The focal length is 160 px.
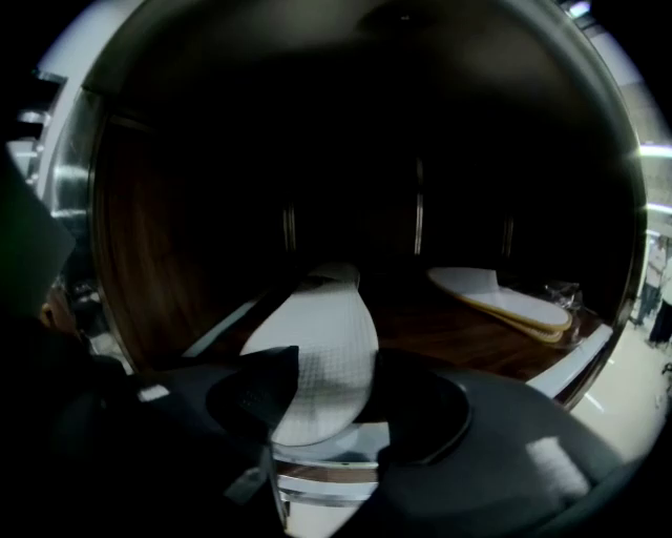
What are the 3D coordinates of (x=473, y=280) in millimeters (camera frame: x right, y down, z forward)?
(229, 20, 221)

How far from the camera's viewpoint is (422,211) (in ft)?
1.265

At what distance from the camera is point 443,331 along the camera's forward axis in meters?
0.164

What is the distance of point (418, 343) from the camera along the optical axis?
5.96 inches

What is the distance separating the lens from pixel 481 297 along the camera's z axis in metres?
0.186

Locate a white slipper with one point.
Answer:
(319, 346)

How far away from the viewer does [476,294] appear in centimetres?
19.6

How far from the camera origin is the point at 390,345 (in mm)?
154

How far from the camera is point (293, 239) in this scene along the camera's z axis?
414 mm

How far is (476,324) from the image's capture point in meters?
0.166
